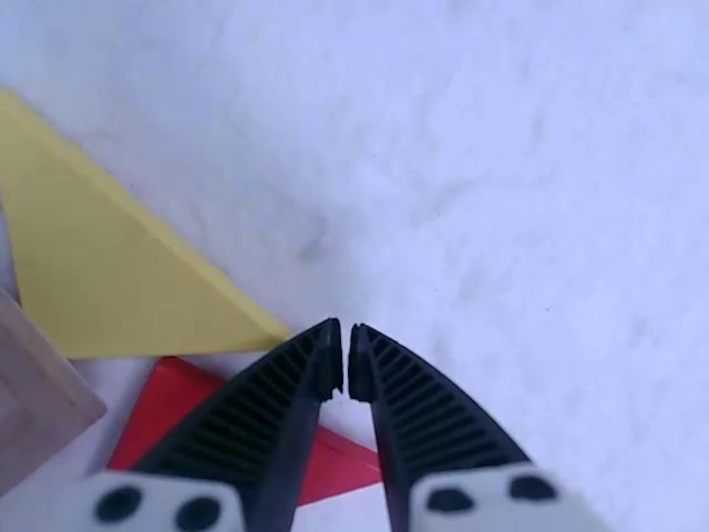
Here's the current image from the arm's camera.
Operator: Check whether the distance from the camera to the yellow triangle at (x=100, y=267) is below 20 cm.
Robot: Yes
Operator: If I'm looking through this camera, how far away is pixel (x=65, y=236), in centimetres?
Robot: 12.5 cm
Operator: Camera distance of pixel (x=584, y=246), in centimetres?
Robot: 13.4 cm
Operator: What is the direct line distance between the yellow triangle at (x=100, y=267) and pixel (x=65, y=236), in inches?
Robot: 0.4 in
